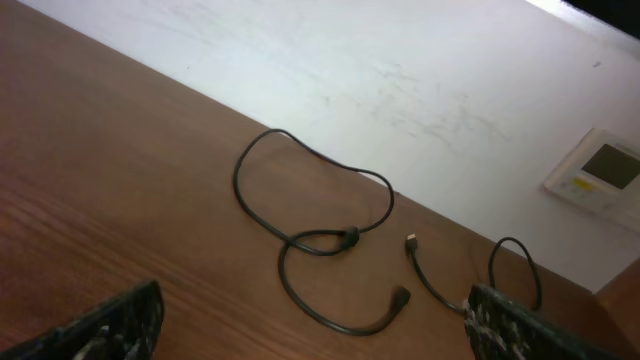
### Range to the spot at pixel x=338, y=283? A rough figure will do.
14 in

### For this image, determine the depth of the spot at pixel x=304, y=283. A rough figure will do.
13 in

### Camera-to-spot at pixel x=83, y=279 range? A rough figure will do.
10 in

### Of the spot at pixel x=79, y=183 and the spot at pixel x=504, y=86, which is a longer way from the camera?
The spot at pixel x=504, y=86

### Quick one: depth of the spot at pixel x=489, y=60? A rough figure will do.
21 in

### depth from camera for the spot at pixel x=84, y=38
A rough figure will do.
24 in

